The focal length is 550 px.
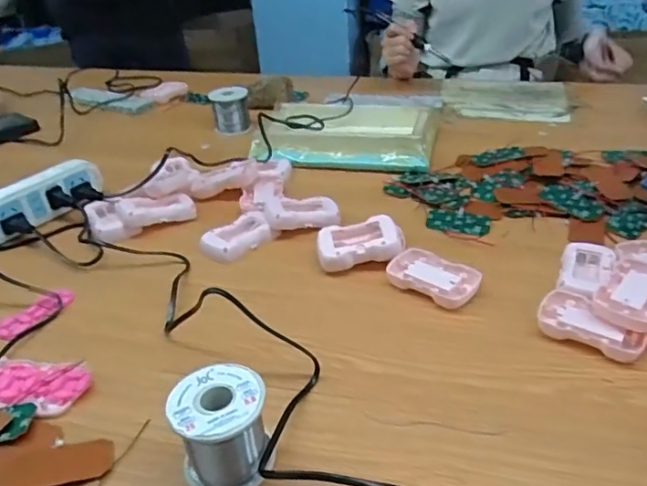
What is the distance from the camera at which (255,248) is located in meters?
0.615

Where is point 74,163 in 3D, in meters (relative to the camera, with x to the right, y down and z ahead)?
(-0.318, -0.101, 0.725)

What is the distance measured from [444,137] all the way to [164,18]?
1.620 m

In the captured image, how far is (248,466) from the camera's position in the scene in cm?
37.4

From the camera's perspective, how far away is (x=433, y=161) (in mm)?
772

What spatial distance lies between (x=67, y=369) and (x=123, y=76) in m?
0.873

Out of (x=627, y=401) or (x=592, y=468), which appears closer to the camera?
(x=592, y=468)

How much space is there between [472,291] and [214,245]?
28.0 centimetres

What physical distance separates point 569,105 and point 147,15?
5.411 feet

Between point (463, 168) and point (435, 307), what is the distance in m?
0.295

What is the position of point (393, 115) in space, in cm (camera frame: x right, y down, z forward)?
(10.8, -19.5, 83.4)

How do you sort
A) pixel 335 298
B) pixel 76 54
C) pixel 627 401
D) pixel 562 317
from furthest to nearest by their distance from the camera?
pixel 76 54
pixel 335 298
pixel 562 317
pixel 627 401

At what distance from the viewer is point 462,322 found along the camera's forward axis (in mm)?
492

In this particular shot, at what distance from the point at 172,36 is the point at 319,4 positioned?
638 millimetres

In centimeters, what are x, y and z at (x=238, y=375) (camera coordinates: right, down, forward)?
(-5.7, 9.0, 37.8)

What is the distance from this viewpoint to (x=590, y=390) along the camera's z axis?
0.415 m

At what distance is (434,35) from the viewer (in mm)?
1150

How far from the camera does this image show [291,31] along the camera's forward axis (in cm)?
241.6

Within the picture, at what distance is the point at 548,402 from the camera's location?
16.16 inches

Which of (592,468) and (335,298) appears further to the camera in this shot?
(335,298)

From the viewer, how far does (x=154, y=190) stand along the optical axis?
701 mm

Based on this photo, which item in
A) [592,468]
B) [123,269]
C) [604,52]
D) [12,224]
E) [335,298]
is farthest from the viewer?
[604,52]

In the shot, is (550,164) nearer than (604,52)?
Yes
